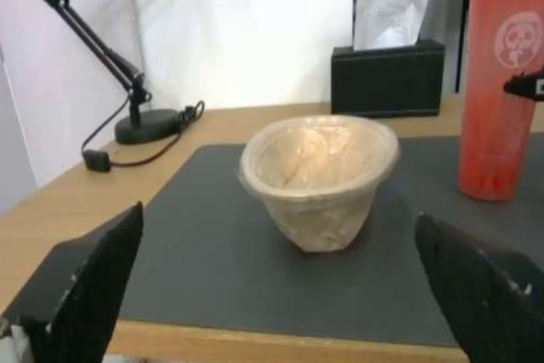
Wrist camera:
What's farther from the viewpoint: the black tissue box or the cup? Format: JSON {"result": "black tissue box"}
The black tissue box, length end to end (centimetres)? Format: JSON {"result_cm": 19.6}
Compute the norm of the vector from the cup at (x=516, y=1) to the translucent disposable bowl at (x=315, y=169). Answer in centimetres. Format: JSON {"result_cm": 21.7}
